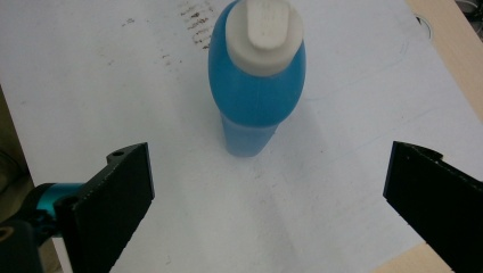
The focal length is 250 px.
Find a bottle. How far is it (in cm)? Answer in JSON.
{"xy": [256, 49], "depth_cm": 9.1}
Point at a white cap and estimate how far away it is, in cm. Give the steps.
Pixel: (263, 22)
Endpoints: (226, 38), (302, 38)
Apparent size = 302 - 226 = 76 px
True size ≈ 3.0 cm
Distance from the camera = focal length · true size / apparent size = 250 · 3.0 / 76 = 9.9 cm
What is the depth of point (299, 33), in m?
0.095
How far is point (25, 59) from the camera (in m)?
0.290
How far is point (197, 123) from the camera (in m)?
0.287
